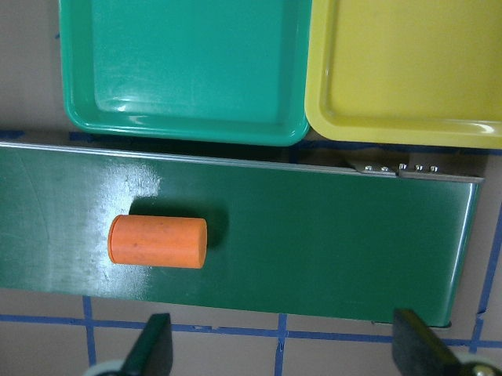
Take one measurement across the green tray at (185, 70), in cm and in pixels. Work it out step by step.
True span ≈ 24.2 cm
Edges: (63, 72), (305, 72)
Span in the image = 305 − 63 = 242 px
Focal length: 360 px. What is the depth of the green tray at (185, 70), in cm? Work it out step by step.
Distance from the camera = focal length × true span / span in the image = 360 × 24.2 / 242 = 36.0 cm
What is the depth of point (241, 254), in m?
0.354
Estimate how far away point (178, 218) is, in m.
0.338
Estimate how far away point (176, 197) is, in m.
0.344
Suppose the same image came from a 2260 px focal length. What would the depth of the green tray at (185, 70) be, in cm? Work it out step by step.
Distance from the camera = focal length × true span / span in the image = 2260 × 24.2 / 242 = 226.0 cm
